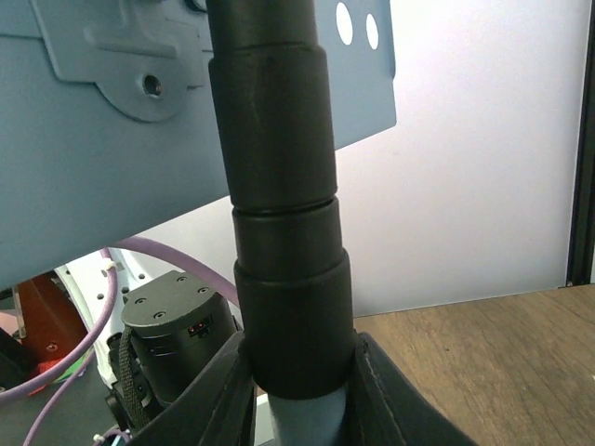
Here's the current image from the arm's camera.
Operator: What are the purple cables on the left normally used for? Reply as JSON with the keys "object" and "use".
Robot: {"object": "purple cables", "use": "carrying electrical power or signals"}
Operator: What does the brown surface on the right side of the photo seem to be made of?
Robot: Wood or wood-look material
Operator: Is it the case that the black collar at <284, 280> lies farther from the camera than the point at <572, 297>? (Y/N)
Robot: N.
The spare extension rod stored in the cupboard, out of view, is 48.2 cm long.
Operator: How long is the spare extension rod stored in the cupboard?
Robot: 48.2 cm
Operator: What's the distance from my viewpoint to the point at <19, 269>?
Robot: Somewhere near 67 millimeters.
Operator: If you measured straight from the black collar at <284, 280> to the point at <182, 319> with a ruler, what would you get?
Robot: They're about 134 millimeters apart.
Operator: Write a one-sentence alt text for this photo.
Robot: A black stepped cylinder with a pale end is held between dark gripper fingers, with a grey metal panel, purple cables and a brown surface around it.
